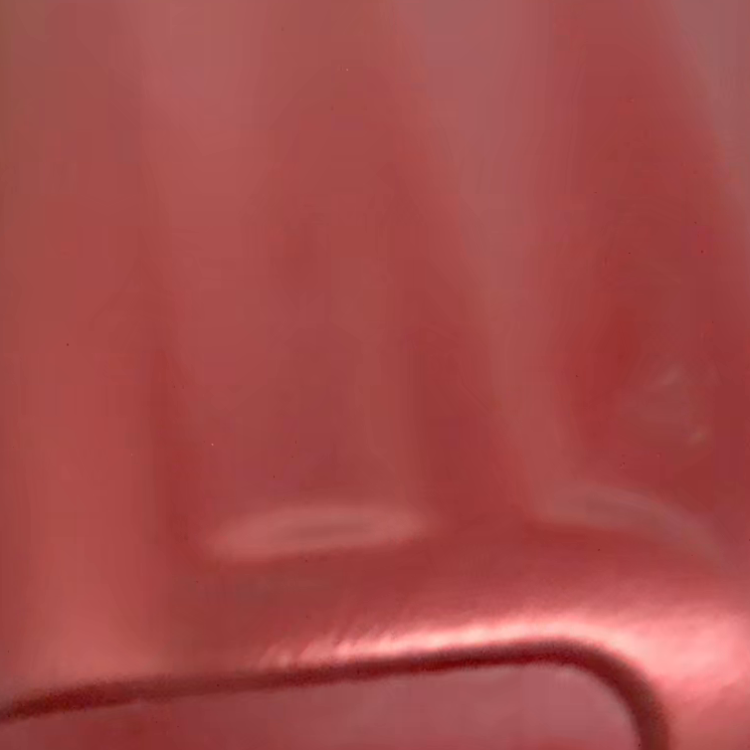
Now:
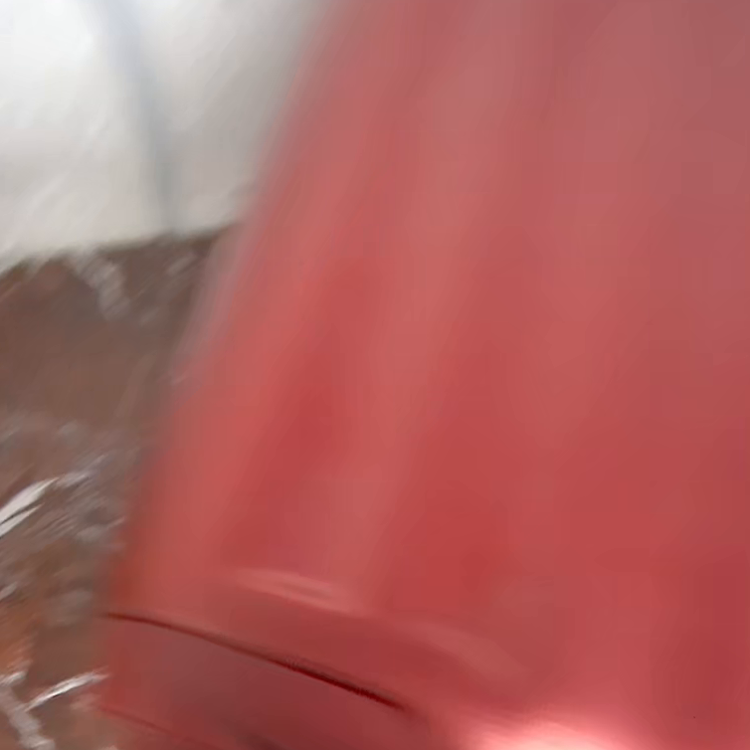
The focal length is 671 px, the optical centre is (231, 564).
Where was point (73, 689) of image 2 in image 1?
hidden
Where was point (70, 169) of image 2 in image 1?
out of view
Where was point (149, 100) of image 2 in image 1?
out of view
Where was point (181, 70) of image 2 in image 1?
out of view
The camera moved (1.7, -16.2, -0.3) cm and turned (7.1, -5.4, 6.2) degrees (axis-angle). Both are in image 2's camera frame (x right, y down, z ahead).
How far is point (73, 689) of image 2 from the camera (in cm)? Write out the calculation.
Match in image 1: hidden, so can't triangulate
Estimated depth ≈ 37.1 cm
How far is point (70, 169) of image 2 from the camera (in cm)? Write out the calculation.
Match in image 1: out of view, so can't triangulate
Estimated depth ≈ 44.0 cm
